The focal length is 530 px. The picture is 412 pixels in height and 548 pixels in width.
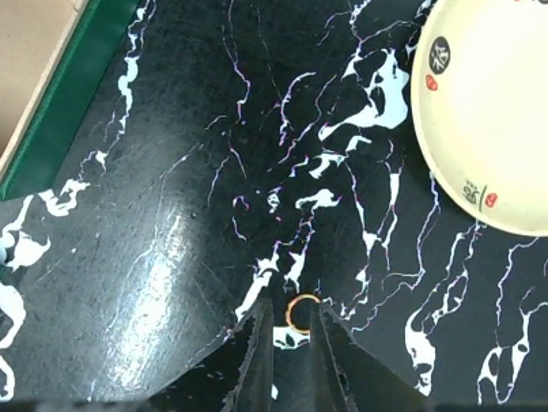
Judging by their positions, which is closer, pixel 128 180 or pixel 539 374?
pixel 128 180

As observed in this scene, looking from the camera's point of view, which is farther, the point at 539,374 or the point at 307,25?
the point at 539,374

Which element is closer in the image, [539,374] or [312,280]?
[312,280]

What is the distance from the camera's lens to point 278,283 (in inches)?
11.17

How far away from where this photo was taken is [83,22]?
0.206 m

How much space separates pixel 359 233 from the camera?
0.937 ft

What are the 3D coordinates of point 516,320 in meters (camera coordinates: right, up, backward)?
(0.141, -0.067, -0.301)

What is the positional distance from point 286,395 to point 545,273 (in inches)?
6.51

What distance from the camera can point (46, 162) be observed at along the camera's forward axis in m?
0.242

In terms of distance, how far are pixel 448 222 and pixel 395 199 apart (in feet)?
0.110

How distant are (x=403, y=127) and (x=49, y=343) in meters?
0.216

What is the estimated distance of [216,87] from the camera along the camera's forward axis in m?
0.270

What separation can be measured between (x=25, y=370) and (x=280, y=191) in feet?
0.532

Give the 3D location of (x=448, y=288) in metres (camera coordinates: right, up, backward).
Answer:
(0.098, -0.047, -0.294)

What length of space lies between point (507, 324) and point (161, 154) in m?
0.216

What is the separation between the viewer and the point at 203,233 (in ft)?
0.909

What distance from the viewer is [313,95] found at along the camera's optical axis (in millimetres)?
276

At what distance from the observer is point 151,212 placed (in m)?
0.273

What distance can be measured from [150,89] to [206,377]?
20.3 centimetres

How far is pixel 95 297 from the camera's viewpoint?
0.901ft

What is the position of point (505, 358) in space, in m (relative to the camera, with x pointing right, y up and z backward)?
(0.136, -0.090, -0.302)
